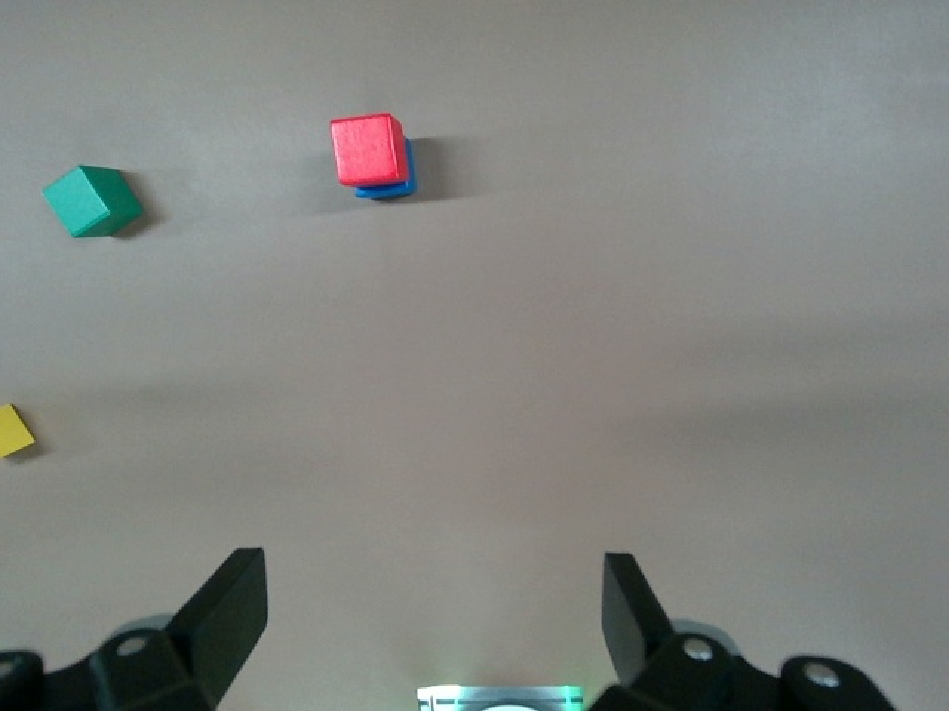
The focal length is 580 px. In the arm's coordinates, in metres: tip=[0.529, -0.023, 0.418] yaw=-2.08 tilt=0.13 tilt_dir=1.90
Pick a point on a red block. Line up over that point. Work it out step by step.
Red block: pixel (366, 141)
Where the gripper would land: (498, 330)
Error right in the image ≈ -0.100 m
Error up in the image ≈ 0.167 m
Image right, in the arm's axes = (cos(yaw), sin(yaw)) = (cos(-2.08), sin(-2.08)) = (-0.487, -0.873)
Image up, in the arm's axes = (-sin(yaw), cos(yaw)) = (0.873, -0.487)
Move = error right × image right + error up × image up = -0.100 × (-0.487, -0.873) + 0.167 × (0.873, -0.487) = (0.194, 0.006) m
New position = tip + move = (0.529, -0.023) + (0.194, 0.006) = (0.723, -0.017) m
Distance to move = √(0.194² + 0.006²) = 0.194 m
Lined up to begin with (within 0.02 m)? 0.194 ≥ 0.02, so no
